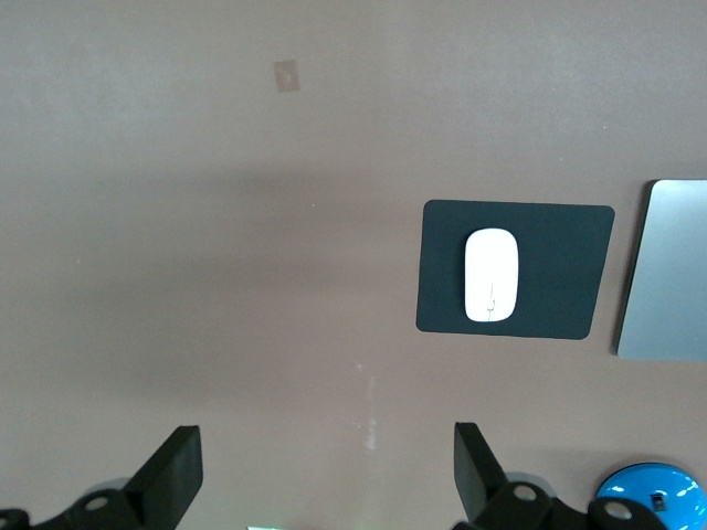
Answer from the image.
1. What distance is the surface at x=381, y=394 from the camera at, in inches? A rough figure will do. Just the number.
22
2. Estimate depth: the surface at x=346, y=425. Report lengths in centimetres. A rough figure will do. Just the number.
58
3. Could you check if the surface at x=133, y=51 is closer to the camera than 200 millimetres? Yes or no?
no
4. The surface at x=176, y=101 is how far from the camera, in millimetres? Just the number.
452
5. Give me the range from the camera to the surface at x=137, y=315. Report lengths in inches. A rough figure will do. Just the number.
22
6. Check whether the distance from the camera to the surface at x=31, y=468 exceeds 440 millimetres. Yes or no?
yes
